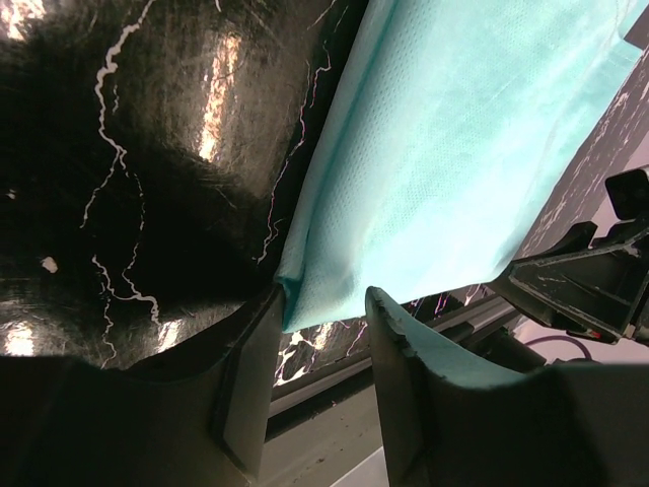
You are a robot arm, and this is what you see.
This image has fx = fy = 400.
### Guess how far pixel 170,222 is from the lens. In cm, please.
10.6 cm

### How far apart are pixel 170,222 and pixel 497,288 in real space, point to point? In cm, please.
28.7 cm

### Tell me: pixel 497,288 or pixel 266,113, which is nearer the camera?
Pixel 266,113

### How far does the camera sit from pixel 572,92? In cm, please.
22.5 cm

